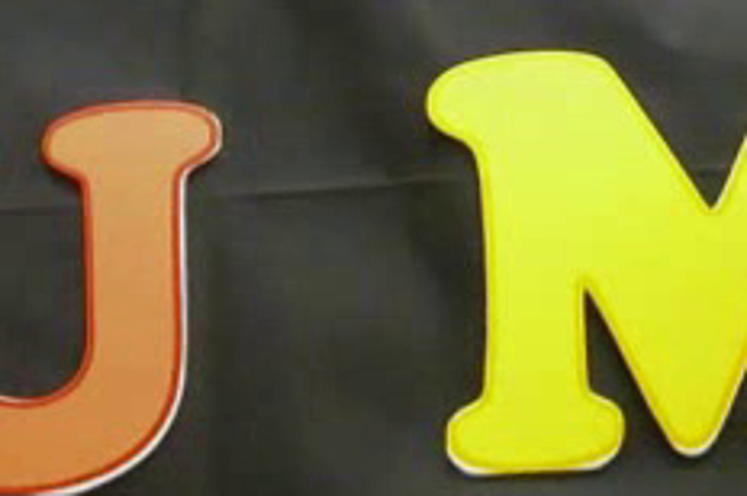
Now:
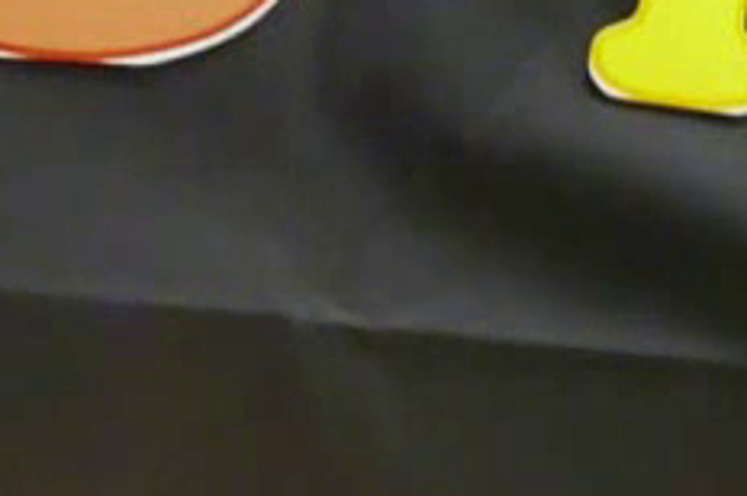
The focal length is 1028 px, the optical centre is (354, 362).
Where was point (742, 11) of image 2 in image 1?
[583, 368]
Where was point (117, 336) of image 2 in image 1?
out of view
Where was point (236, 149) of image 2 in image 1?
out of view
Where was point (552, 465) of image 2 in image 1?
out of view
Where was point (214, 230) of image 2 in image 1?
out of view
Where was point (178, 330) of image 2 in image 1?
out of view
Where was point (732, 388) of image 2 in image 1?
out of view
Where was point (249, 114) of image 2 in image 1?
out of view
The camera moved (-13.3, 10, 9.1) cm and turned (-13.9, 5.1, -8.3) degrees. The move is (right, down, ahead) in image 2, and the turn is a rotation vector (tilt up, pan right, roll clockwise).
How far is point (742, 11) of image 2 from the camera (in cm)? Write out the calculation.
In image 1: (583, 368)
Lens distortion: too large to triangulate
Depth by eye ≈ 55.6 cm
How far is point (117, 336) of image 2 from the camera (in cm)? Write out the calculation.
In image 1: out of view, so can't triangulate
Depth by eye ≈ 60.2 cm
